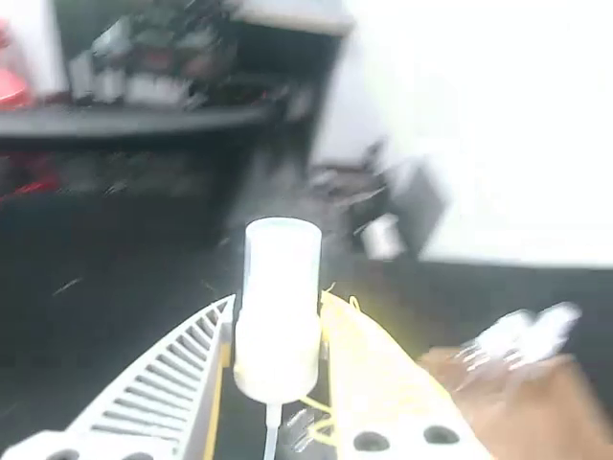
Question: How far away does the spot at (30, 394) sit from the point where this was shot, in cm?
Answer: 37

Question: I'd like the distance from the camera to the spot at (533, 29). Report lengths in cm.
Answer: 97

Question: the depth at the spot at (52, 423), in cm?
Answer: 36

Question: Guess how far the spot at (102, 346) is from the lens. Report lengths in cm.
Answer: 42

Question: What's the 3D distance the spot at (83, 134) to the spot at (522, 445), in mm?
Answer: 553

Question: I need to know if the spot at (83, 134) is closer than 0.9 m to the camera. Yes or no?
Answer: yes

